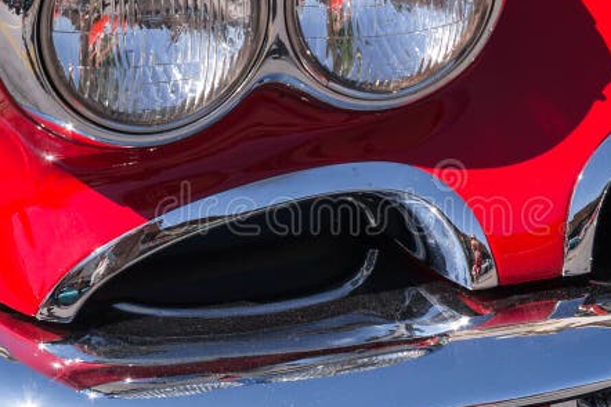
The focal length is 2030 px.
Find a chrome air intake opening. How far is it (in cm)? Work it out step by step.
Pixel: (263, 268)
Endpoints: (80, 309), (412, 237)
Span in the image = √((412 - 80)² + (309 - 237)²) = 340 px
Actual span ≈ 23.7 cm
Distance = focal length × actual span / span in the image = 2030 × 23.7 / 340 = 141.5 cm
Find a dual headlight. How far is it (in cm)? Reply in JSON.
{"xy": [228, 10], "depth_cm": 127.7}
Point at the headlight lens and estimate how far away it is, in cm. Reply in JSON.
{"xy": [149, 21], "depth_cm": 125.9}
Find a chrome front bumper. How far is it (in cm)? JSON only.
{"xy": [270, 367], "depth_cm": 134.7}
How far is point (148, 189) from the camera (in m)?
1.330
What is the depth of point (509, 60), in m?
1.393
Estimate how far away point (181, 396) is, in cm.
132.8
